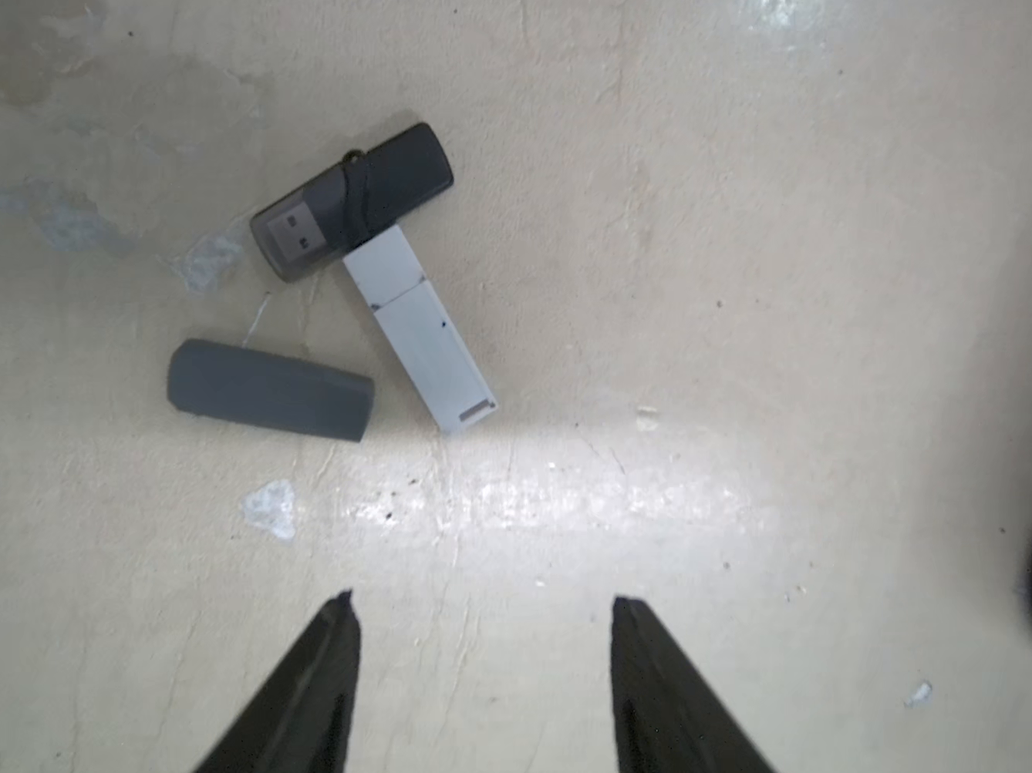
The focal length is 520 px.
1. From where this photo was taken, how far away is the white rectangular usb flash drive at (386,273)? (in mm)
139mm
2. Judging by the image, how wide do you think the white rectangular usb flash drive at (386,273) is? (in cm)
1.7cm
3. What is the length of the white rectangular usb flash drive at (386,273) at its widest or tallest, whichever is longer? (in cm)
5.5cm
